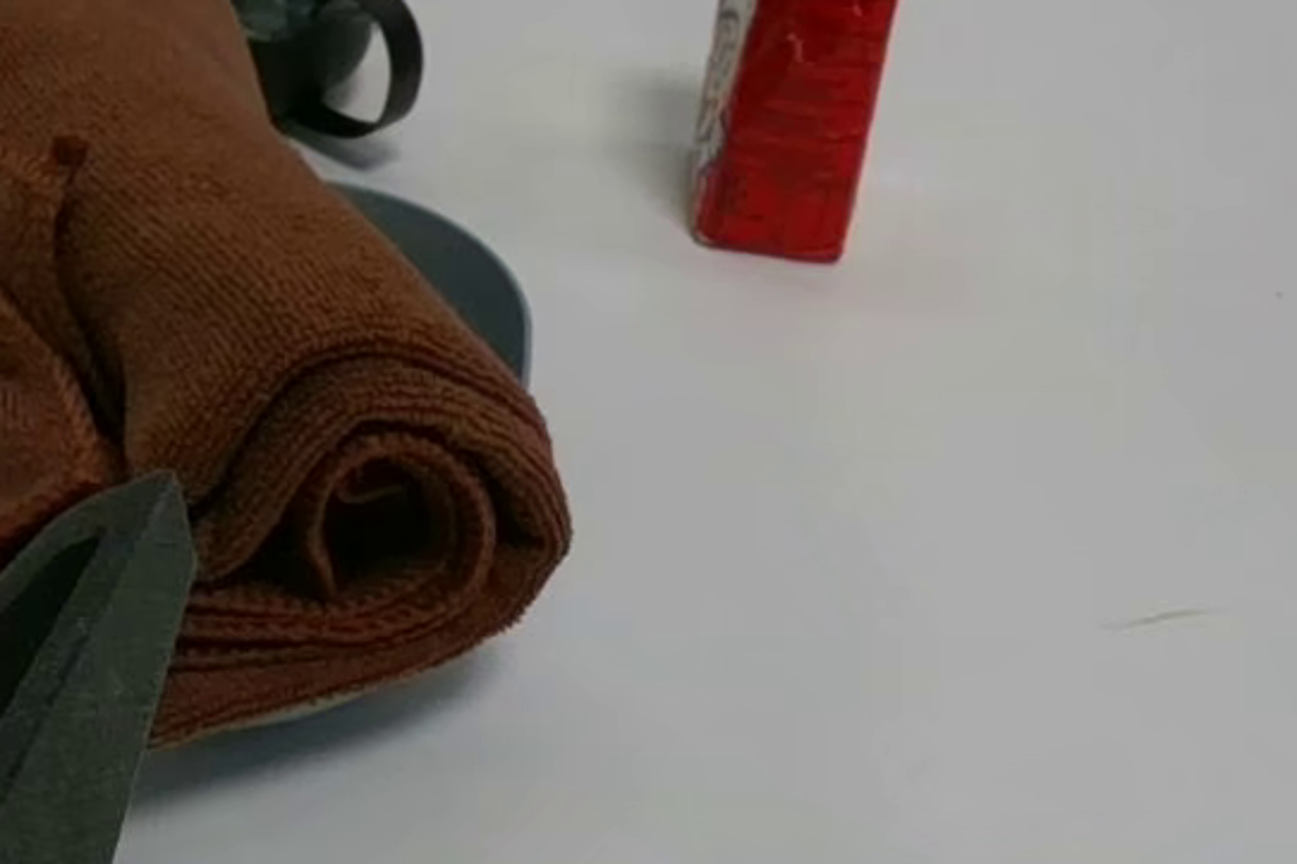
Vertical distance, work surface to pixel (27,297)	0.061 metres.
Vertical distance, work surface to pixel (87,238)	0.071 metres.
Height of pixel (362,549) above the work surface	0.040 metres.
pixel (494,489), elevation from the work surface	0.051 metres.
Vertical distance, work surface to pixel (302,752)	0.000 metres.
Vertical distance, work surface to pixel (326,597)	0.039 metres.
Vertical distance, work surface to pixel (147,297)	0.070 metres.
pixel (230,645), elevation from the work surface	0.034 metres.
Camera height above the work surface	0.185 metres.
